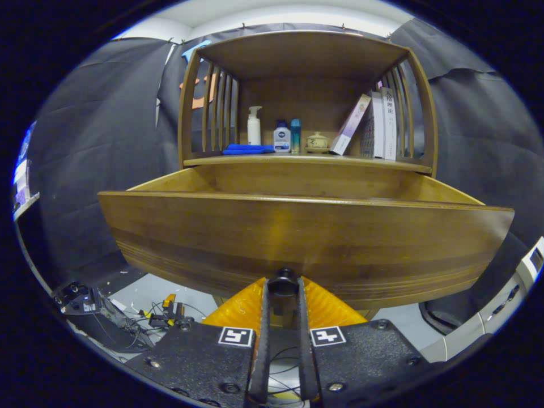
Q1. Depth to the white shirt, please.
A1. I don't see a white shirt.

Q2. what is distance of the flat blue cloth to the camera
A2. Looks like 51 cm.

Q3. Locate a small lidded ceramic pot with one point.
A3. 317,141

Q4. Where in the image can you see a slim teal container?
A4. 294,135

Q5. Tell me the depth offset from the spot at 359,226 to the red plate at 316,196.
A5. I'd need a view that shows the red plate, and this one doesn't.

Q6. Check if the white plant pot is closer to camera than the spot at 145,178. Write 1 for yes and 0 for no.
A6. I can't tell, because I don't see any white plant pot.

